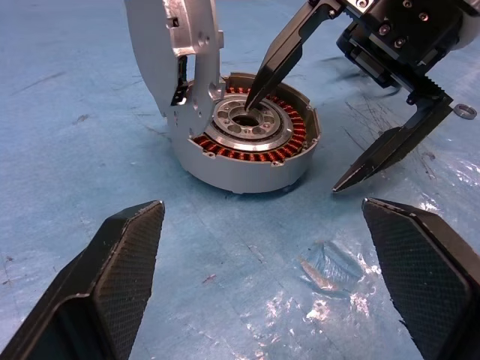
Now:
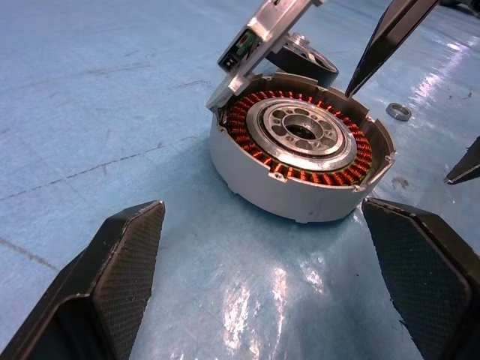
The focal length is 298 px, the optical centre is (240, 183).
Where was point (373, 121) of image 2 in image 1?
moved
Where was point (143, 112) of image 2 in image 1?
hidden
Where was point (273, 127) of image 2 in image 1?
moved
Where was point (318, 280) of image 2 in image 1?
hidden
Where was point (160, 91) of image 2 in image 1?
hidden
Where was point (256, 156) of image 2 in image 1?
moved
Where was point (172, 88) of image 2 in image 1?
hidden
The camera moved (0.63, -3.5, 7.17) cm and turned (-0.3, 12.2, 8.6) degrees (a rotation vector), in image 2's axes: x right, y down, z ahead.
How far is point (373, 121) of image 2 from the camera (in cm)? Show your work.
Match in image 1: it moved, so can't triangulate
Estimated depth ~ 16.2 cm
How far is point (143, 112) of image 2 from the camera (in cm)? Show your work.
Match in image 1: hidden, so can't triangulate
Estimated depth ~ 17.9 cm
